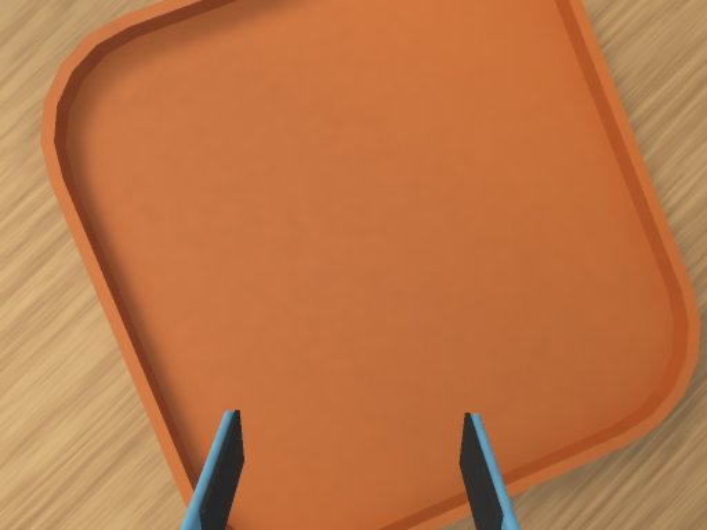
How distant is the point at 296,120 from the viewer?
23.6 cm

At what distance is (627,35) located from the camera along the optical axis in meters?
0.25

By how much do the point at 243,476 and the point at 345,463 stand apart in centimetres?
4.9

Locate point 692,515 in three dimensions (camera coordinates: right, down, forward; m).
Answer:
(0.173, 0.128, 0.252)

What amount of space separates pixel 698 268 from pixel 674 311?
2.7 cm

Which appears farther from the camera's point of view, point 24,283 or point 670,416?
point 670,416

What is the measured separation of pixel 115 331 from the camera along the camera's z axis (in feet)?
0.72

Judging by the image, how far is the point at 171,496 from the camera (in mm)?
236

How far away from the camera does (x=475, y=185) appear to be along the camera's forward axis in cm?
24.2

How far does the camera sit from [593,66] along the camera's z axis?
0.776 ft

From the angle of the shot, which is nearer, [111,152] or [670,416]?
[111,152]

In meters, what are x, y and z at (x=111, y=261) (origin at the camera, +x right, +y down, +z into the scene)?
(-0.113, -0.002, 0.231)

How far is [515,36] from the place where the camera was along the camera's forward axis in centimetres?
24.3

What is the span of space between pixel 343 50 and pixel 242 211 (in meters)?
0.09

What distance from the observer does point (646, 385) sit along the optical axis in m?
0.25

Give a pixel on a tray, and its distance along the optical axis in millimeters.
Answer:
(370, 246), 239 millimeters

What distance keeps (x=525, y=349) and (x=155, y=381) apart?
17.8 cm
